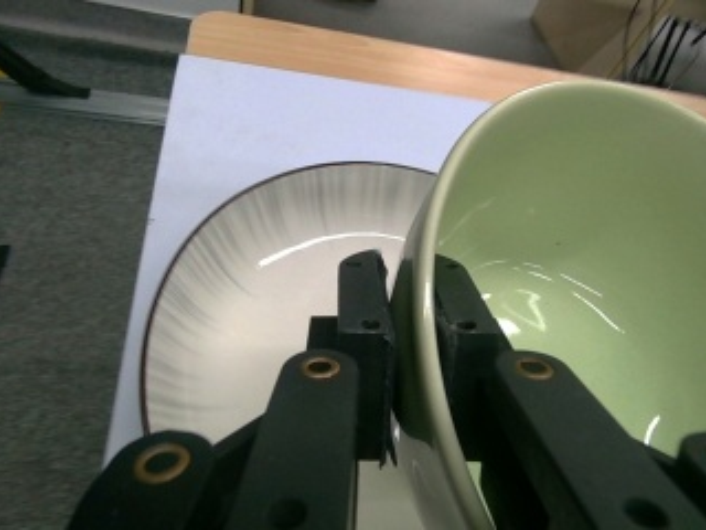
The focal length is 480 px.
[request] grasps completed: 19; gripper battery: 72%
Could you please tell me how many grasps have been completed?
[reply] 19 grasps
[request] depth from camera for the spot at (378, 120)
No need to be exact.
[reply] about 28cm
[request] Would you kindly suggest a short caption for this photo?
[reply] Gripper holding a green bowl near a plate
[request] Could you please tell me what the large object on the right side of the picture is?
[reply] It is a glossy light green bowl.
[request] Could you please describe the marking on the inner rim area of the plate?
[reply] It has soft grey streaks radiating outward towards a thin dark edge.
